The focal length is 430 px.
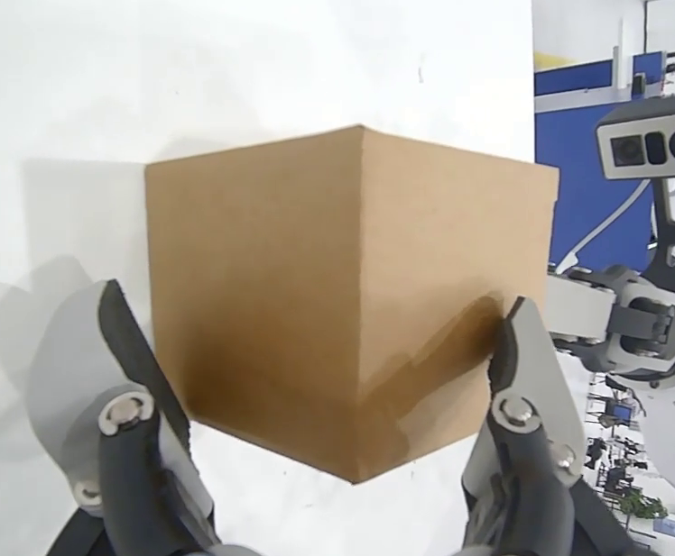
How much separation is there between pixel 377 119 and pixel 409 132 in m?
0.039

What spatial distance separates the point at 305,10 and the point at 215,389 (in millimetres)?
167

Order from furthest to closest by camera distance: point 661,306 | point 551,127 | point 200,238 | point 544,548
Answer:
1. point 551,127
2. point 661,306
3. point 200,238
4. point 544,548

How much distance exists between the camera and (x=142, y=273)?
0.456ft

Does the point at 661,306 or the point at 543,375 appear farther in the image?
the point at 661,306

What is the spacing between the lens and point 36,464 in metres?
0.115

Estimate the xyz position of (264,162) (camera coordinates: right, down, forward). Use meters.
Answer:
(-0.018, -0.028, 0.107)

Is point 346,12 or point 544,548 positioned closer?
point 544,548

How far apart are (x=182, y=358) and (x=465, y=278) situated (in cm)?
8.9

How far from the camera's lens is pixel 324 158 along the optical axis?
0.098 meters

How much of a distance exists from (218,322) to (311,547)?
6.36 inches

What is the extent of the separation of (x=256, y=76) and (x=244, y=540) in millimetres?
193

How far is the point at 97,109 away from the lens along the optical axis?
0.126 meters

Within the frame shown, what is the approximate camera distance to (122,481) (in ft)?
0.233

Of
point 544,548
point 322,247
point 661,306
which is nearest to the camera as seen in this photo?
point 544,548

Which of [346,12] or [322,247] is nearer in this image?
[322,247]

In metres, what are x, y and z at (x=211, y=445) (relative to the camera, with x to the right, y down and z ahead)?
(-0.049, 0.065, 0.164)

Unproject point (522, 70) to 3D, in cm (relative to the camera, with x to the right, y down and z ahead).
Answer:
(19.9, -22.3, 46.3)

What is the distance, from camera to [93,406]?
8.6 centimetres

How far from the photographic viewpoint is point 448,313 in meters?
0.115

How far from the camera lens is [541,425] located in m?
0.085

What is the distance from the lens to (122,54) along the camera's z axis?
0.430ft

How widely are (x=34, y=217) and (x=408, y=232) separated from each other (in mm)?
97
